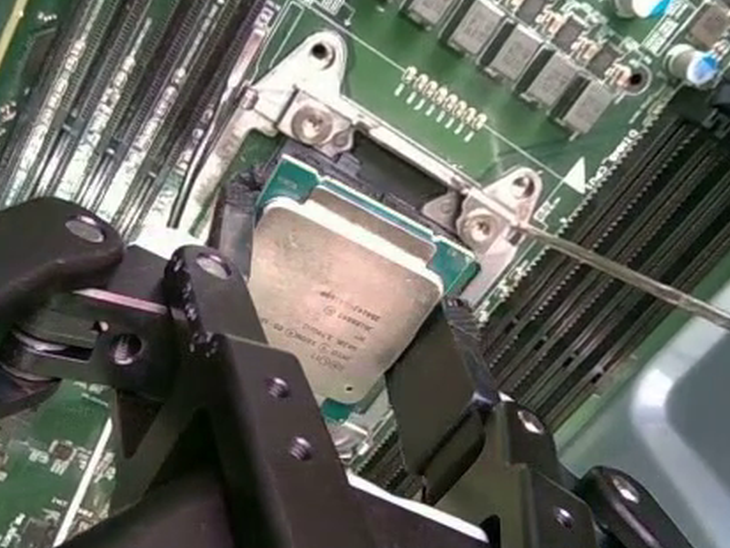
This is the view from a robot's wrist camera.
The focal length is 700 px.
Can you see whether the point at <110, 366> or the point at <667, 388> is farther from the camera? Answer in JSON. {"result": "point at <667, 388>"}
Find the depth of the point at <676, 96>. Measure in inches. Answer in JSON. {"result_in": 6.5}
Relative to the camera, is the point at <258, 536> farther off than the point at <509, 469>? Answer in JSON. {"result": false}
